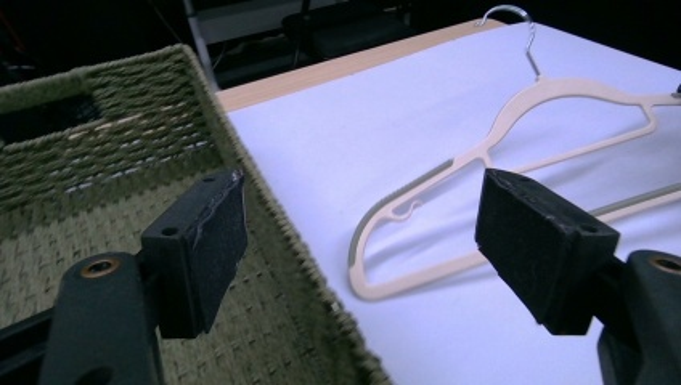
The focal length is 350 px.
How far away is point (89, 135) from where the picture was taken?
326mm

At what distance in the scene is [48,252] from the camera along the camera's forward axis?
0.983ft

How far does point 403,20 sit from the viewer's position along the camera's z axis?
1.340 meters

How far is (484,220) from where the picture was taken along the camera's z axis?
4.08 inches

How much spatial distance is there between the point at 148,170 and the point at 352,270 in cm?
24.8

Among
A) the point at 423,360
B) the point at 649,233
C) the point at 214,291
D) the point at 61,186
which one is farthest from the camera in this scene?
the point at 61,186

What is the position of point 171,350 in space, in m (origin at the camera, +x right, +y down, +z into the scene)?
(-0.116, 0.108, 0.238)

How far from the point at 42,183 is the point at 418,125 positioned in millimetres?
399

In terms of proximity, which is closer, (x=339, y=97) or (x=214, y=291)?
(x=214, y=291)

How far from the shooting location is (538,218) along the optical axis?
3.14 inches

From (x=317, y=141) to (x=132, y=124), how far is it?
7.44 inches

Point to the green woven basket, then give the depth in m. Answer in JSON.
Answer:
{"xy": [151, 151], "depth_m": 0.364}

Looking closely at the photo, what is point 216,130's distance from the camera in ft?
1.003

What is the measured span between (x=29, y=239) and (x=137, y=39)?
1.500 meters

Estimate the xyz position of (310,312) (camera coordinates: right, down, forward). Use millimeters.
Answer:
(-15, 61, 179)

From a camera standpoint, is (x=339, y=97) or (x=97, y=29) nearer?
(x=339, y=97)

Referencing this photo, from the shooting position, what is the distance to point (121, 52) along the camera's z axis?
59.43 inches

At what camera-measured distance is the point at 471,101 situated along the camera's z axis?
46.2 cm
